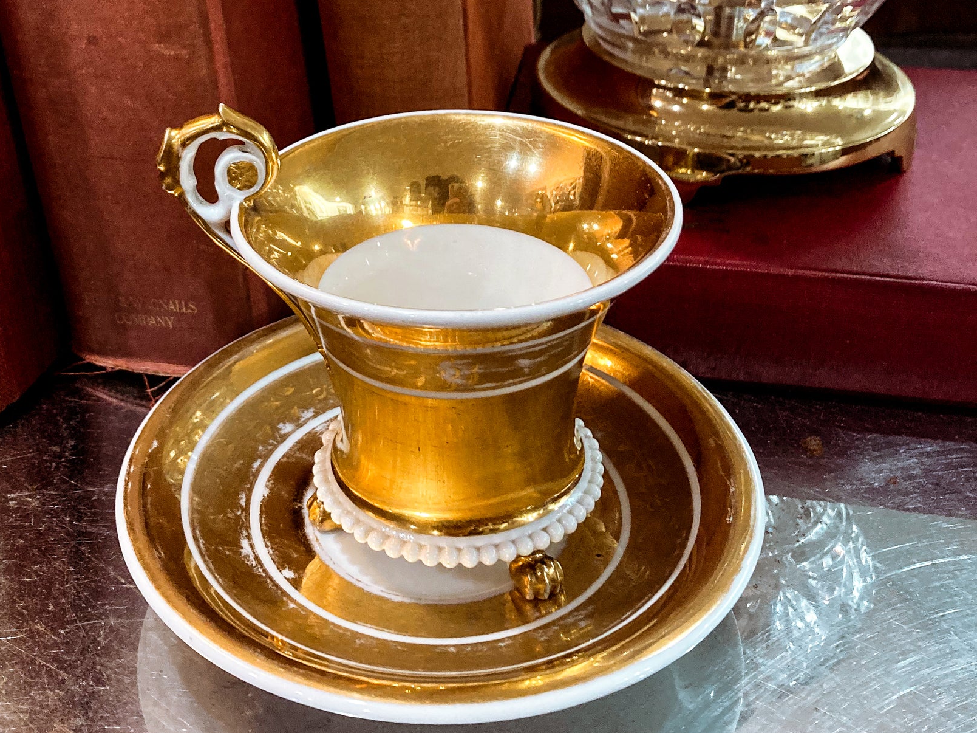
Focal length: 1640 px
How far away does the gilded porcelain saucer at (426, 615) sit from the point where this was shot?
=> 0.340m.
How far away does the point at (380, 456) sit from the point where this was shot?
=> 0.349m.
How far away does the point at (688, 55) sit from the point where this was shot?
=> 0.432m.
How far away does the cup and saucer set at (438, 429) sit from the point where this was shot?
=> 0.337m.
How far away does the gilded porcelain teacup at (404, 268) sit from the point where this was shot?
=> 0.366m.
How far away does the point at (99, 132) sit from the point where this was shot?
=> 0.415m.
